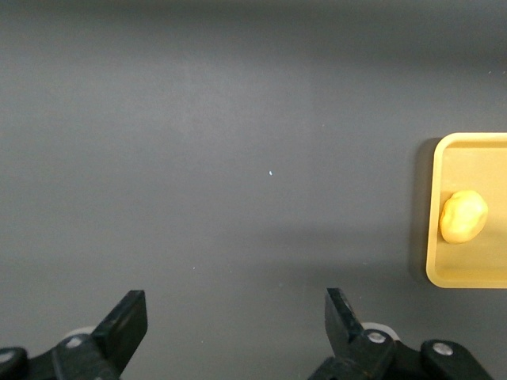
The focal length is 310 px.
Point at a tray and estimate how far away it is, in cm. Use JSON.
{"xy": [470, 160], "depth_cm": 52.2}
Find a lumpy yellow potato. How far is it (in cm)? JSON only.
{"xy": [463, 217], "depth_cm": 48.3}
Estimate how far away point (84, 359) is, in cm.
9.5
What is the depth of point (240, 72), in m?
0.52
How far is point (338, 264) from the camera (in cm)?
55.3
